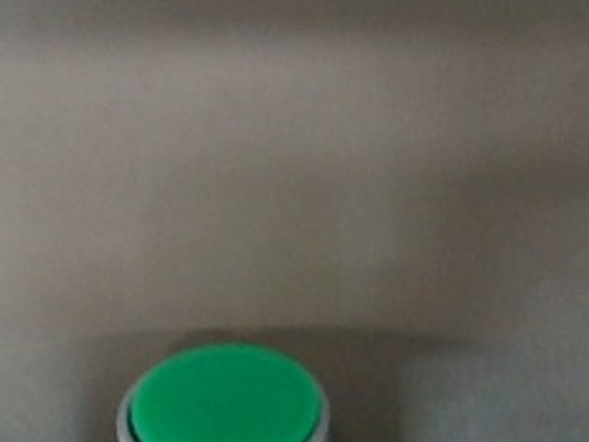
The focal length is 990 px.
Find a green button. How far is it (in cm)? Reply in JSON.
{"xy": [224, 410], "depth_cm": 12.5}
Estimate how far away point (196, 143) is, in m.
0.129
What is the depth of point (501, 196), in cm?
13.2
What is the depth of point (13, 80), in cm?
12.5
